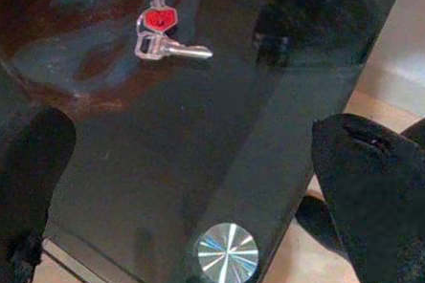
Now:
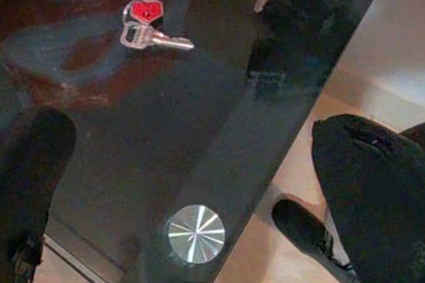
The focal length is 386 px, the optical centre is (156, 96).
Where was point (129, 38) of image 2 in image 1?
[144, 49]
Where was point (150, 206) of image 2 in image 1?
[176, 220]
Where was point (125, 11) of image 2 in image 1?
[139, 22]
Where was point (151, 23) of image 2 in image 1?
[166, 32]
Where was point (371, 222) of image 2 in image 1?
on the gripper
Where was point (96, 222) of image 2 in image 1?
[121, 240]
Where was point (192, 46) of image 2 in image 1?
[211, 54]
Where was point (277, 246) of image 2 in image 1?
[300, 243]
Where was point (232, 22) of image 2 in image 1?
[248, 23]
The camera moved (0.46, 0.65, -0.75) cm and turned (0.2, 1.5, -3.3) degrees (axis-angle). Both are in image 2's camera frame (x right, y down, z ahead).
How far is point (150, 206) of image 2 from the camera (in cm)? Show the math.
In image 1: (176, 220)
Lens distortion: small
Corrected for the turn = (176, 220) rotated by (-0.2, -1.5, 3.3) degrees = (159, 222)
Disparity in y = 222 − 206 = 16 px
Pixels from centre = 222 − 96 = 126 px
Depth = (focal length × move down − pixels from centre × move ahead) / disparity = (386 × 0.65 − 126 × (-0.75)) / 16 = (250.9 − (-94.5)) / 16 = 345.4 / 16 = 21.6 cm
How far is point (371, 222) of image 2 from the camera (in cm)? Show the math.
In image 1: it moves with the camera, so can't triangulate
Depth by eye ≈ 7.5 cm
